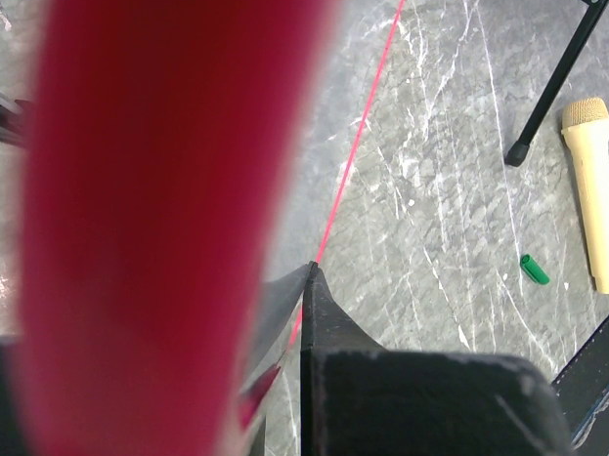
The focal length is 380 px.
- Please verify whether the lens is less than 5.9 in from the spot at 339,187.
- No.
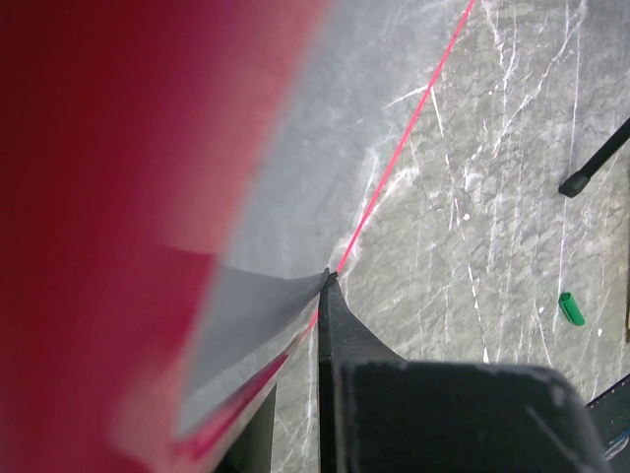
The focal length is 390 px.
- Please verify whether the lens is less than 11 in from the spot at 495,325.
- No.
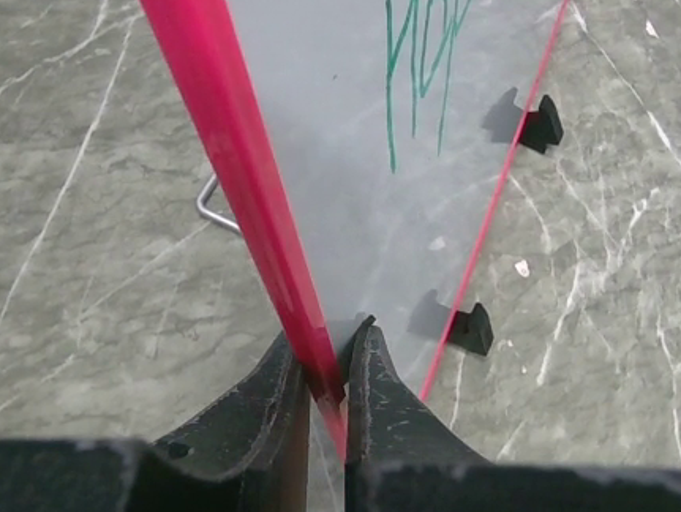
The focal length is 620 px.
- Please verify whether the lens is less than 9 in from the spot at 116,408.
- No.
